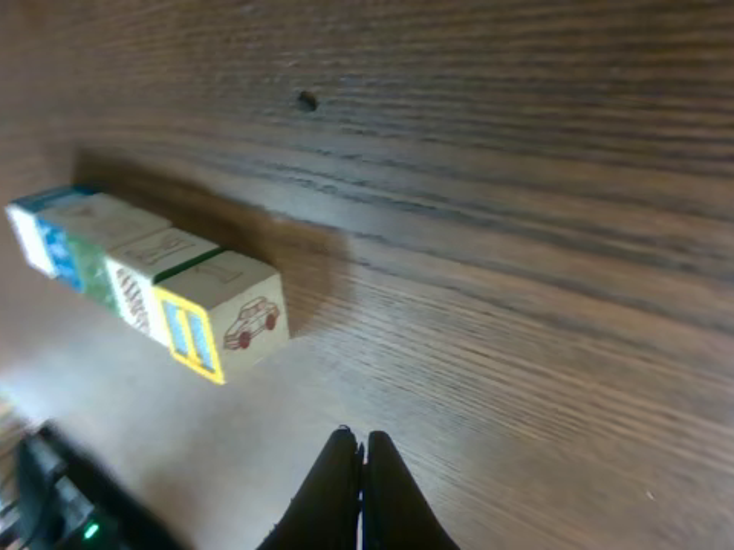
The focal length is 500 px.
Of the point at column 687, row 456 and the point at column 127, row 419, which is a longer way from the camera?
=> The point at column 127, row 419
Of the point at column 511, row 234 and the point at column 94, row 225, which is a longer way from the camera?
=> The point at column 94, row 225
Of the point at column 271, row 465 and the point at column 528, row 118, which is a longer way from the camera?
=> The point at column 271, row 465
Tell me how far into the scene the point at column 688, row 242 sits, measured from the camera. I need it in millimeters.
=> 88 millimetres
